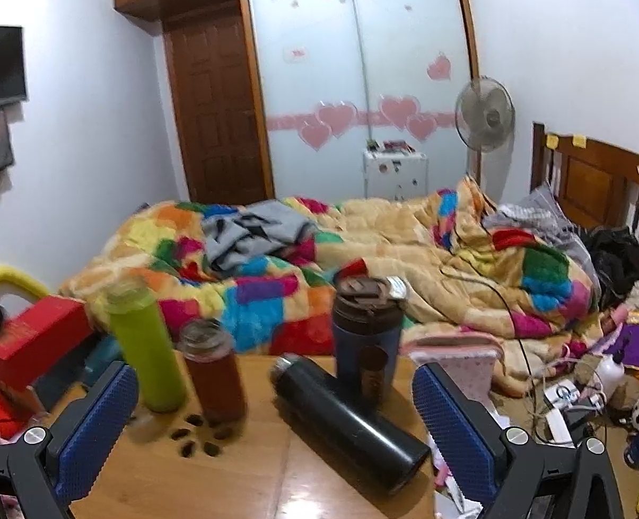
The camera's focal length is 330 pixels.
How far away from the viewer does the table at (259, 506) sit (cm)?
25.6

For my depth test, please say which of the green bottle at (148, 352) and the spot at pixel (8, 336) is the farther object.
spot at pixel (8, 336)

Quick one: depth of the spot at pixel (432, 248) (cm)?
92.3

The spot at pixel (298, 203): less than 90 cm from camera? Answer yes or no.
no

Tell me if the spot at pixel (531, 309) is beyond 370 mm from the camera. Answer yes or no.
yes

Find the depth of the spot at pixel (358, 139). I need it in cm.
218.0

